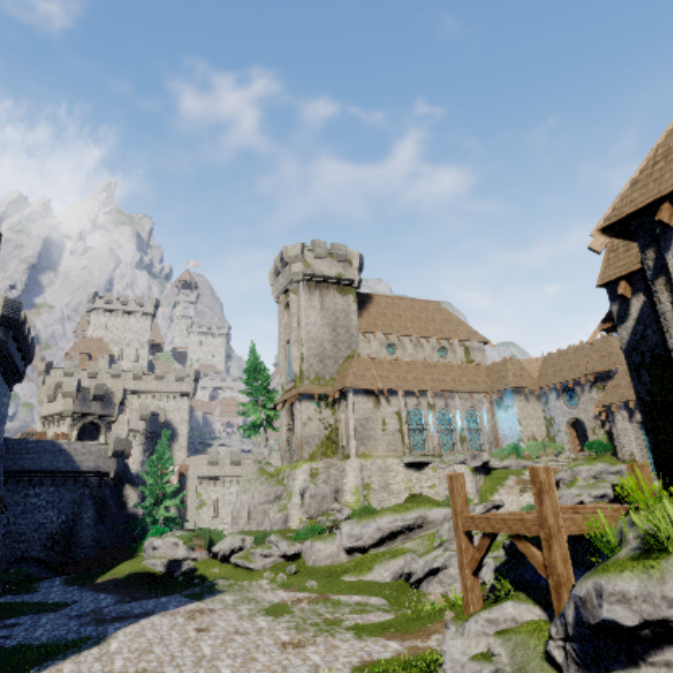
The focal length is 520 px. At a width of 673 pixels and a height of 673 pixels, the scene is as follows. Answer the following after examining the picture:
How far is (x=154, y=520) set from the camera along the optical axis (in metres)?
48.7

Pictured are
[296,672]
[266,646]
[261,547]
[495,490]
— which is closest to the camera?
[296,672]

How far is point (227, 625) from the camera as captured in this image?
859 inches

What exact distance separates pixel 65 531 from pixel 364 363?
1181 inches

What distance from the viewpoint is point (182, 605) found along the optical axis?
26045mm

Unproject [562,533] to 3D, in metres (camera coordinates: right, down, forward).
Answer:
(4.61, 3.95, 11.38)

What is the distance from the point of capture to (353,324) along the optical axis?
50.3 metres

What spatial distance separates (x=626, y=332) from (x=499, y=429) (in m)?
36.6

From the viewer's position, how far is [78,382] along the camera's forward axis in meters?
52.8

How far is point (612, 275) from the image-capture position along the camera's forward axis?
1496 cm

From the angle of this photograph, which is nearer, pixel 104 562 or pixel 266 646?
pixel 266 646

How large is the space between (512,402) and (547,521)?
127ft

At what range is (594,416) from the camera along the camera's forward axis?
144 ft

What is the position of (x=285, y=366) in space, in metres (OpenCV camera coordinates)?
(-5.04, 2.68, 50.80)

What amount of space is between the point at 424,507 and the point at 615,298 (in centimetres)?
2047

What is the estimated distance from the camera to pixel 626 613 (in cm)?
800

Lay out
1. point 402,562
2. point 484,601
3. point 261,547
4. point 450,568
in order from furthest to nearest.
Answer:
point 261,547 → point 402,562 → point 450,568 → point 484,601

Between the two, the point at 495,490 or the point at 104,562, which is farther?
the point at 104,562

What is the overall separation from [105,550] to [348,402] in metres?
25.3

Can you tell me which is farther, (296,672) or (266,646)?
(266,646)

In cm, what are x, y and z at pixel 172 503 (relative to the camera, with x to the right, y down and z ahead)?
(-1472, 1464, 4744)

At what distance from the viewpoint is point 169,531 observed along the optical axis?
43.3 metres

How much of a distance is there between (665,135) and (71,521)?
5130 cm
